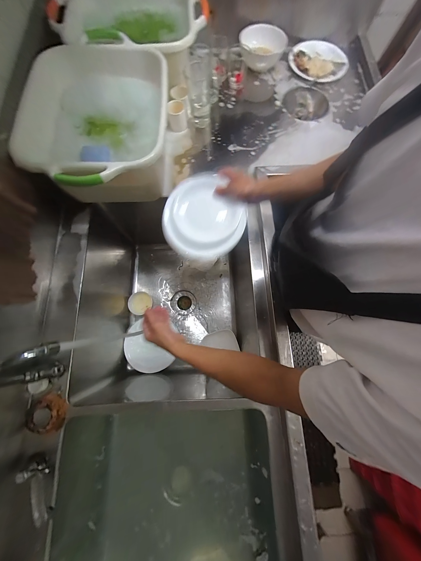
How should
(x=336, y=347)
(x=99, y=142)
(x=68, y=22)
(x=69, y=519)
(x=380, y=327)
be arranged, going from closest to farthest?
1. (x=380, y=327)
2. (x=336, y=347)
3. (x=69, y=519)
4. (x=99, y=142)
5. (x=68, y=22)

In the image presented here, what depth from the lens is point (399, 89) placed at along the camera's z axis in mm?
179

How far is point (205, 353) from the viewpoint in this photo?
1.343 feet

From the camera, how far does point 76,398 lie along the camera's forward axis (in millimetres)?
498

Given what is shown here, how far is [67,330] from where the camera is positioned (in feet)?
2.291

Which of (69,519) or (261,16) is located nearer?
(69,519)

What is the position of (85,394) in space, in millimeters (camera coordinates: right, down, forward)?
(-347, 319, 521)

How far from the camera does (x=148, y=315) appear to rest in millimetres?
483

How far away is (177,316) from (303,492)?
2.174 feet

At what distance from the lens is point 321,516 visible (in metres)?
1.057

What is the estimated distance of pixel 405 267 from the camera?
15.4cm

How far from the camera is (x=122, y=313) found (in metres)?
0.867

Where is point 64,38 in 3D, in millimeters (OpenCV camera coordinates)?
(-449, -747, 576)

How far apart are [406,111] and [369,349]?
0.694ft

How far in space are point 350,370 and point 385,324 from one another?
2.48 inches

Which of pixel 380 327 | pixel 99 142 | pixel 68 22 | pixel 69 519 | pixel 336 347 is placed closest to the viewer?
pixel 380 327

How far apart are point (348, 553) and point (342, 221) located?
185.5 centimetres

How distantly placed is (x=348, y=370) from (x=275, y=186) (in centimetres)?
41.3

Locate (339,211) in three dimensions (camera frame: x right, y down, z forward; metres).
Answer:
(0.161, -0.087, 0.234)

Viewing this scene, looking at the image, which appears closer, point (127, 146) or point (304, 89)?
point (127, 146)

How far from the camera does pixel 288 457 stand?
0.422 meters

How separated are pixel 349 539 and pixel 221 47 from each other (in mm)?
2482

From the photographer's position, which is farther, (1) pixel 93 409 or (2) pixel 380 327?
(1) pixel 93 409
